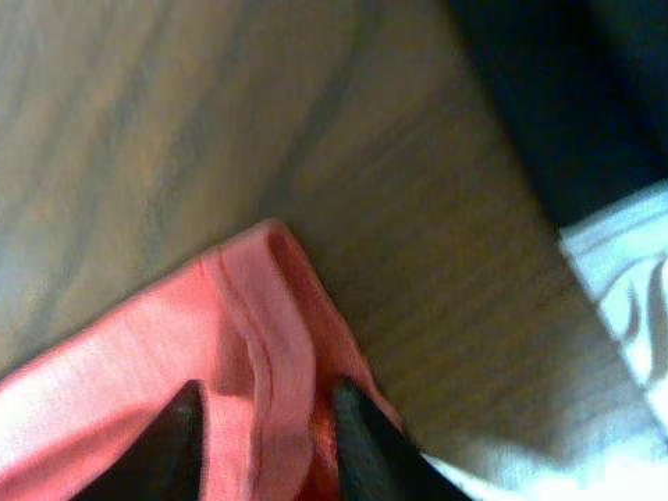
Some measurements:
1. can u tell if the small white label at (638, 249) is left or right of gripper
Right.
